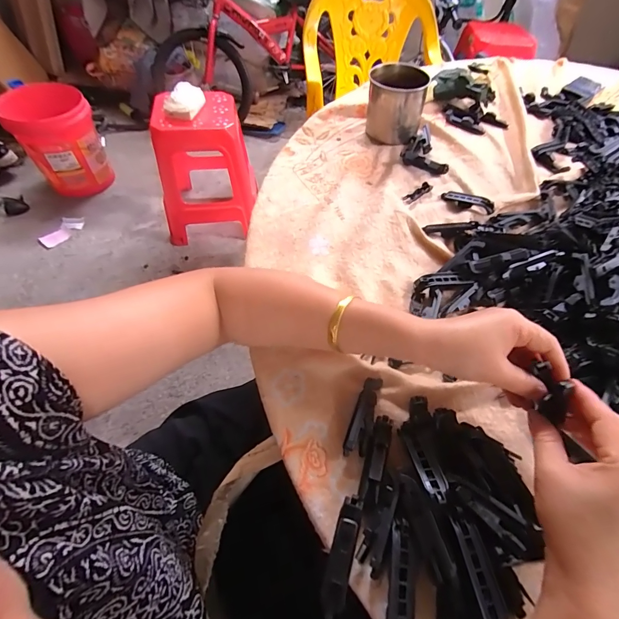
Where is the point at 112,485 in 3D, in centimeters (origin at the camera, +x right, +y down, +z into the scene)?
(-15.0, 13.6, 28.8)

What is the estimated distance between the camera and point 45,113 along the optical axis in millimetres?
1283

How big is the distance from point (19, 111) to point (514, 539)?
176.8 cm

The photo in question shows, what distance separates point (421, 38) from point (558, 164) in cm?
118.7

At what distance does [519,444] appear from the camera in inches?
12.28

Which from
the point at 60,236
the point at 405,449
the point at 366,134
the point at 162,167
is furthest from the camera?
the point at 60,236

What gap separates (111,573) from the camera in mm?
240

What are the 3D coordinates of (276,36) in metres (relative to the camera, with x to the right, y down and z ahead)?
(-0.164, -1.404, 1.775)

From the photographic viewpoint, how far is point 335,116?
609mm

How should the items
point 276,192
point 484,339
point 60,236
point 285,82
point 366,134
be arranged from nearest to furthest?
point 484,339, point 276,192, point 366,134, point 60,236, point 285,82

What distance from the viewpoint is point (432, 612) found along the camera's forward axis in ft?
0.833

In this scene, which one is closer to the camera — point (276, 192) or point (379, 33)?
point (276, 192)

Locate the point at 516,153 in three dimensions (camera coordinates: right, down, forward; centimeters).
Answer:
(35.3, -26.4, 55.9)

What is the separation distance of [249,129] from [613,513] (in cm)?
204.8

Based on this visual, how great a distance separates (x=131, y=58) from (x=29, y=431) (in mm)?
2117

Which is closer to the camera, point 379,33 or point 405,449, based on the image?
point 405,449

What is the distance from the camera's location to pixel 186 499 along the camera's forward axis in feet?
1.462

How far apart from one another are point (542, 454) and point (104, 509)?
307mm

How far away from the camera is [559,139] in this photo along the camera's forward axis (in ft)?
1.827

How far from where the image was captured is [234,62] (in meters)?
1.719

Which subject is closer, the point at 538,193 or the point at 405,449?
the point at 405,449

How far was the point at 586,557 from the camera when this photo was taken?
205mm

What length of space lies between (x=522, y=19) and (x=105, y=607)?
3020 millimetres
